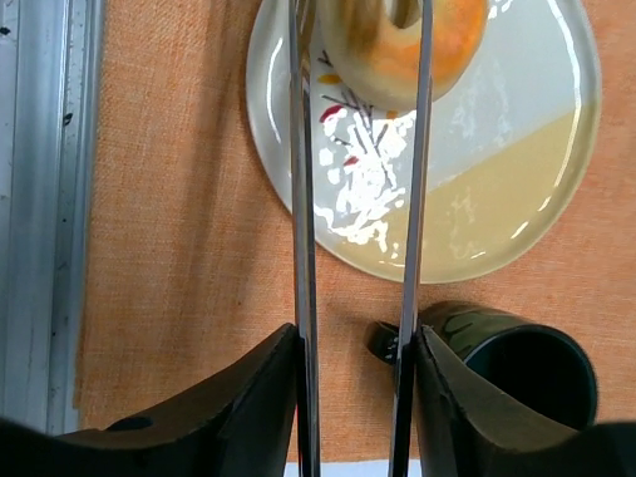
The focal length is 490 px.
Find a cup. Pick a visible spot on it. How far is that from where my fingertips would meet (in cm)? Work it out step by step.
Where the fingertips would meet: at (355, 336), depth ≈ 14.9 cm
Cup: at (528, 358), depth ≈ 28.5 cm
Forward = object depth − fingertip depth = 28.5 − 14.9 = 13.6 cm
Right of the fingertips ≈ 9.5 cm
Down from the fingertips ≈ 2.8 cm
Straight-line distance = √(forward² + right² + down²) = √(13.6² + 9.5² + 2.8²) = 16.8 cm
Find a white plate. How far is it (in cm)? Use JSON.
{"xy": [514, 128], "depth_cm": 29.4}
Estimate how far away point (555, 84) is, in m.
0.296
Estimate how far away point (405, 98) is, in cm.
24.1
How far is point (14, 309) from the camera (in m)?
0.264
